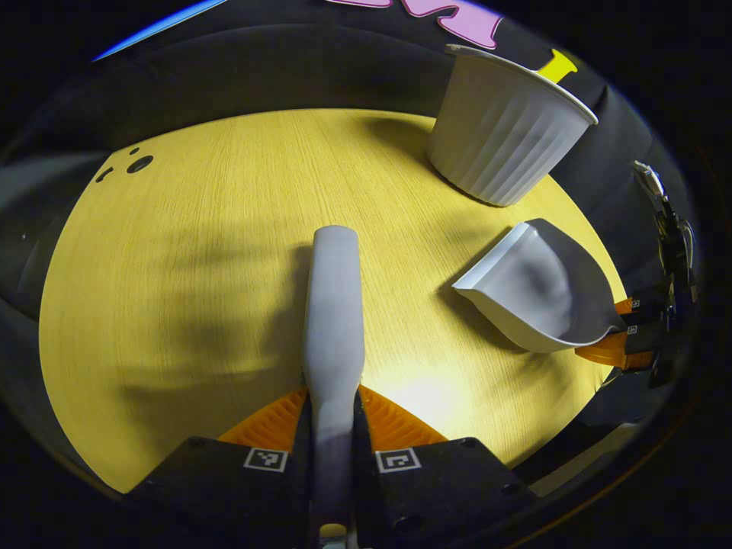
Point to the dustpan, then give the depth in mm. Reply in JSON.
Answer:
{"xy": [536, 286], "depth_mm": 247}

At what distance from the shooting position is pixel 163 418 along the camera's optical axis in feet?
0.36

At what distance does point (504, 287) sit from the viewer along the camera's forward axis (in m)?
0.24

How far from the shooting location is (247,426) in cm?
8.0

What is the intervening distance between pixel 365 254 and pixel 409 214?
76 millimetres

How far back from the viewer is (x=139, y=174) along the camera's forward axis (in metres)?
0.20

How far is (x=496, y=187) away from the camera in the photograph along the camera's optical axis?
26.7cm

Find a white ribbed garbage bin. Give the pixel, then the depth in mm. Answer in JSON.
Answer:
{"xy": [506, 130], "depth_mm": 184}

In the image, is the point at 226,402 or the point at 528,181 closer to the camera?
the point at 226,402

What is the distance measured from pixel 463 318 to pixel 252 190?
0.840 ft

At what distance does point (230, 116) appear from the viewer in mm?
293

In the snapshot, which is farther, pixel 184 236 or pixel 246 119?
pixel 246 119

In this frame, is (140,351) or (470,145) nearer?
(140,351)

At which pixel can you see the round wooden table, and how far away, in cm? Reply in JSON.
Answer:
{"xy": [191, 290], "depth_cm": 16.5}

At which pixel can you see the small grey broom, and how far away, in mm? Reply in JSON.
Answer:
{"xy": [333, 304], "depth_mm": 141}

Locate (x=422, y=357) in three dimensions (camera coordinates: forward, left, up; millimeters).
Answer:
(186, -47, -77)

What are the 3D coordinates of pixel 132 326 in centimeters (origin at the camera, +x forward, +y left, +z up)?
(13.4, 20.1, -5.2)

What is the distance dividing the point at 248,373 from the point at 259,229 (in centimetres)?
14.1

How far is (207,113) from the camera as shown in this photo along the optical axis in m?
0.26

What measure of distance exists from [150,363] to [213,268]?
0.11 m

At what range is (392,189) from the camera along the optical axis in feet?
0.86
